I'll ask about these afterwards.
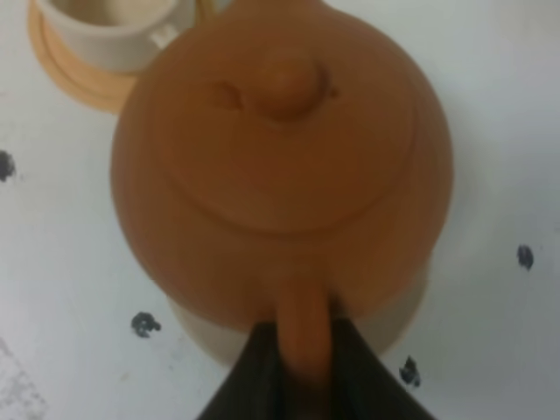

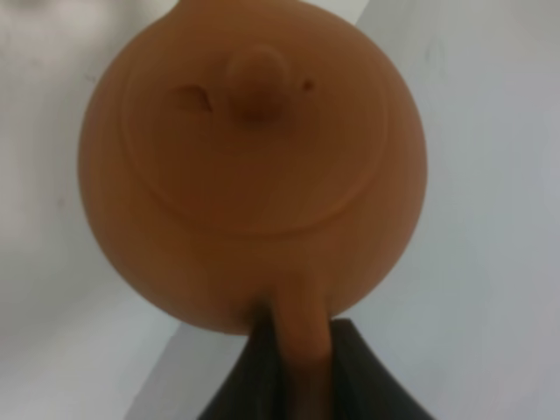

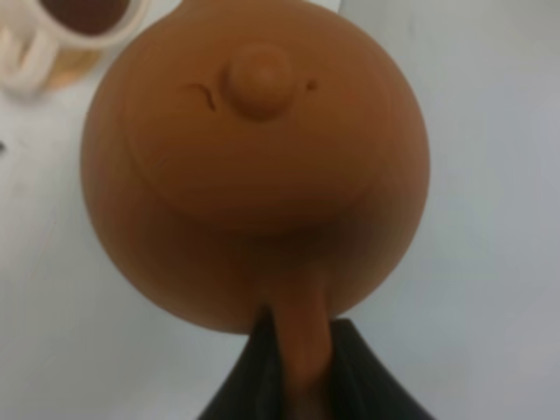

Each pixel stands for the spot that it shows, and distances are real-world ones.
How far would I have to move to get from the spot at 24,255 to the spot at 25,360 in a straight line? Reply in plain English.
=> That's roughly 49 millimeters.
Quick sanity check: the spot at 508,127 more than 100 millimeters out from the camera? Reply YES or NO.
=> YES
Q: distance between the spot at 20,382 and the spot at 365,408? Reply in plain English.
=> Around 209 millimeters, point to point.
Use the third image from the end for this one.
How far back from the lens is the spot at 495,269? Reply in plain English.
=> Around 229 millimeters.
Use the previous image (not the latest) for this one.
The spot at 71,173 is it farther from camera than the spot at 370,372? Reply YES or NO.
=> YES
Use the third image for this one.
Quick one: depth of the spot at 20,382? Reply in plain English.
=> About 239 millimeters from the camera.
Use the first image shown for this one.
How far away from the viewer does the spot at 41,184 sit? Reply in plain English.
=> I'd estimate 207 millimeters.
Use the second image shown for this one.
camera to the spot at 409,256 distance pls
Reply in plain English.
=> The depth is 335 millimeters.
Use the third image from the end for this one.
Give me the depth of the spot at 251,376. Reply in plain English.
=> 91 millimeters from the camera.
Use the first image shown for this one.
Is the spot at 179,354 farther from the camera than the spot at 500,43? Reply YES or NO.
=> NO
